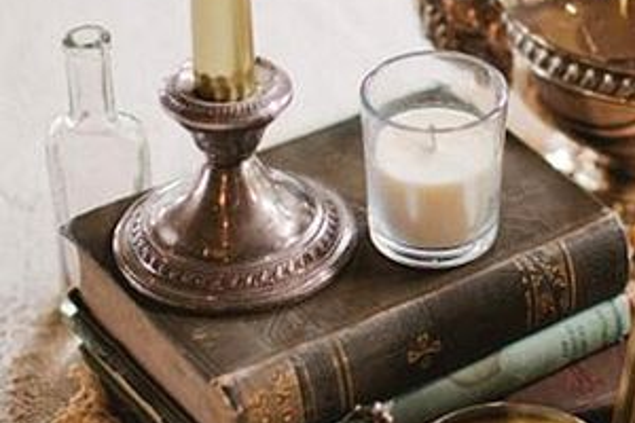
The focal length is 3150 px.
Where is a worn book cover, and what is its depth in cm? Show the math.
Location: (363, 305)
Opposite edges: (138, 360), (625, 242)
Span in the image = √((625 − 138)² + (360 − 242)²) = 501 px
True span ≈ 15.4 cm
Depth = focal length × true span / span in the image = 3150 × 15.4 / 501 = 96.8 cm
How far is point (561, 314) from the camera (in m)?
1.00
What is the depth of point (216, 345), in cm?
94.2
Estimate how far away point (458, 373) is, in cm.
98.2
